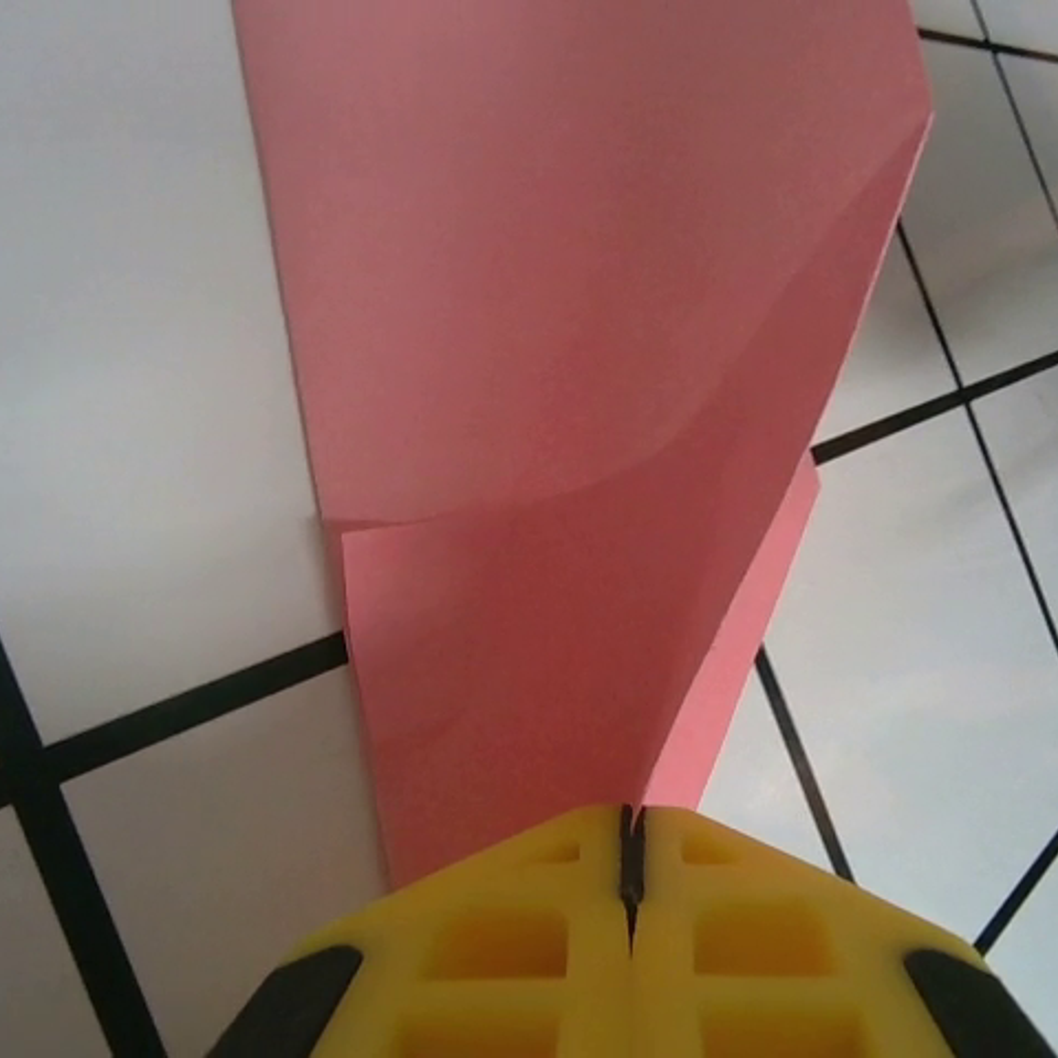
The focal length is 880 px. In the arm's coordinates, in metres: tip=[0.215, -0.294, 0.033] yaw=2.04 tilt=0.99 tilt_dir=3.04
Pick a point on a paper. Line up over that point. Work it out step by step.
Paper: at (580, 331)
Going straight down, the gripper lands at: (509, 847)
Offset right in the picture ~ 0.003 m
Offset up in the picture ~ 0.072 m
Picture right, in the arm's axes = (cos(yaw), sin(yaw)) = (cos(2.04), sin(2.04)) = (-0.452, 0.892)
Picture up, in the arm's axes = (-sin(yaw), cos(yaw)) = (-0.892, -0.452)
Move = offset right * picture right + offset up * picture up = 0.003 * (-0.452, 0.892) + 0.072 * (-0.892, -0.452) = (-0.066, -0.030) m
Goal = tip + move = (0.215, -0.294) + (-0.066, -0.030) = (0.149, -0.324) m
Distance to move = sqrt((-0.066)**2 + (-0.030)**2) = 0.072 m
Lined up before moving (within 0.02 m)? 0.072 >= 0.02, so no
